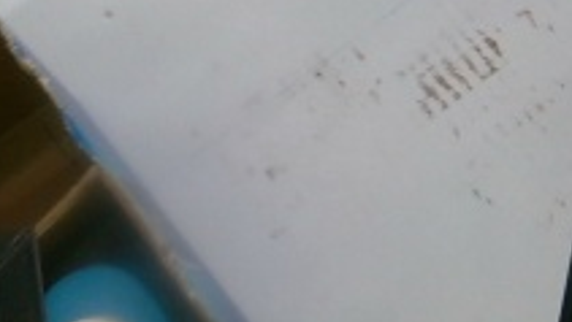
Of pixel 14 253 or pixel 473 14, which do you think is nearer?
pixel 14 253

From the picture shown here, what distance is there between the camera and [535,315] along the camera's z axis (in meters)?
0.405

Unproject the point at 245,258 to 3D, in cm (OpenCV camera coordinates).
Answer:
(-2.7, 6.5, 38.7)

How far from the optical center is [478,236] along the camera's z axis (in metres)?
0.407

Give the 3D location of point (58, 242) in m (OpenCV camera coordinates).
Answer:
(-0.145, 0.052, 0.362)

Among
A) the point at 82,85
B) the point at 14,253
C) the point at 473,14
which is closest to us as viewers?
the point at 14,253

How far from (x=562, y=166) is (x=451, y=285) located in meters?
0.113

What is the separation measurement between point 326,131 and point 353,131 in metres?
0.018

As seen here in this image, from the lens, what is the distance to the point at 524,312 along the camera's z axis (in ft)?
1.328

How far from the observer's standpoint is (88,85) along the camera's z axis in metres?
0.389

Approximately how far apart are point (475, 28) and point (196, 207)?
0.227 metres

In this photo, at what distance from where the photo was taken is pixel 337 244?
15.55 inches

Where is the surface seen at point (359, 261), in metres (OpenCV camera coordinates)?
(0.048, 0.068, 0.395)

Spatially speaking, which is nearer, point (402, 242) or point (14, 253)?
point (14, 253)

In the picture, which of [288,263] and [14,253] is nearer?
[14,253]

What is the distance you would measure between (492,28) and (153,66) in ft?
0.766

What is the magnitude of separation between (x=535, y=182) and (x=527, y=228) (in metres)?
0.032

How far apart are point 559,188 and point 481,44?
0.113 metres

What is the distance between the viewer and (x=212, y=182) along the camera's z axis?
1.282 ft

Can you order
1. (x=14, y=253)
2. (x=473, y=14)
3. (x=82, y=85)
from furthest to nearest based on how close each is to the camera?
(x=473, y=14) → (x=82, y=85) → (x=14, y=253)

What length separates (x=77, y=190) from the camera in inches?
14.57

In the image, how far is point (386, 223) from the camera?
1.314ft

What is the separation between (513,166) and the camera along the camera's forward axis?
41.6cm
